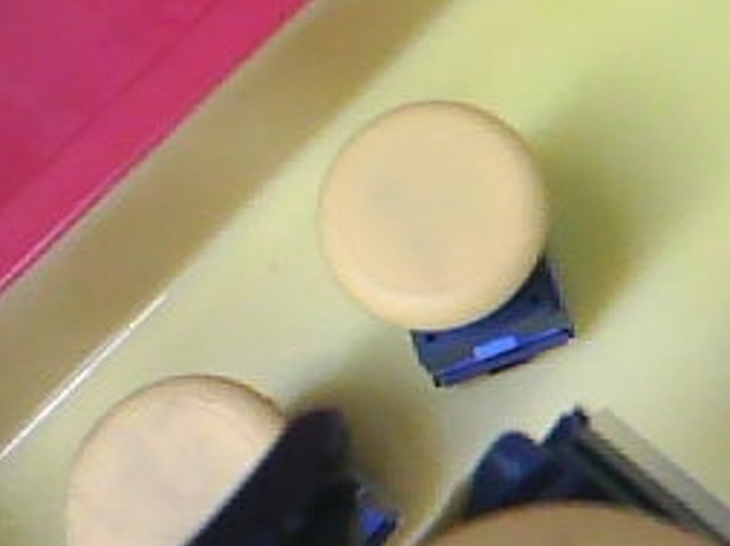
Input: What would you say the width of the yellow button at 431,206 is (inches)?
Output: 1.5
Input: what depth is the yellow button at 431,206 at
Report lengths in inches.
Output: 9.1
